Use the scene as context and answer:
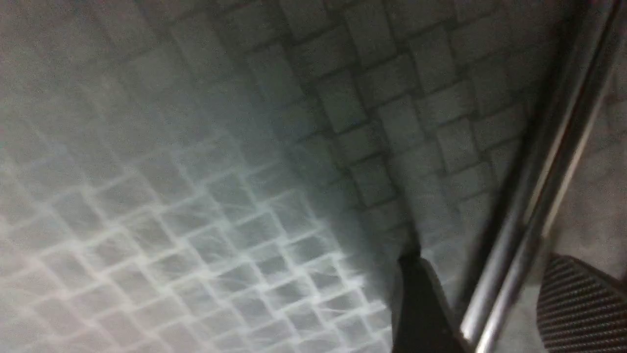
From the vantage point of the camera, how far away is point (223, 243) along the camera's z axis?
10.6 centimetres

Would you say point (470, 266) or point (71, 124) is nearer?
point (71, 124)

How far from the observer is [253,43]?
0.283 ft

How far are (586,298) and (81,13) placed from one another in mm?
119

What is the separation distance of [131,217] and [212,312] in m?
0.033

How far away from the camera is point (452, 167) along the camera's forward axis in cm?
10.5

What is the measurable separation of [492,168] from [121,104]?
0.084 metres

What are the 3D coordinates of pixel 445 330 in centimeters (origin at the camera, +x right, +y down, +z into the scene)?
(2.5, 2.9, 8.6)

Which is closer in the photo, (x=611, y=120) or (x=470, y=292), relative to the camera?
(x=611, y=120)

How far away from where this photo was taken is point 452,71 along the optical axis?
9.4 centimetres

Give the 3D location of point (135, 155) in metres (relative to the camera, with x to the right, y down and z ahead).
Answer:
(-0.038, -0.006, 0.094)

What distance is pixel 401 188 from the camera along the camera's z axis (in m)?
0.105

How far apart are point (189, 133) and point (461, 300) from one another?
8.6 centimetres

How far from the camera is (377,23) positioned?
0.088m

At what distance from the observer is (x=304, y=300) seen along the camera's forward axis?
117 millimetres

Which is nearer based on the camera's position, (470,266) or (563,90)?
(563,90)

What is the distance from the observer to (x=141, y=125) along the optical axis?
0.299 ft

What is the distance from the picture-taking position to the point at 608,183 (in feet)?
0.366

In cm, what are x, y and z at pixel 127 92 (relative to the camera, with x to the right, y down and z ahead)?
(-3.7, -1.8, 8.8)

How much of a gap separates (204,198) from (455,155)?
0.059m
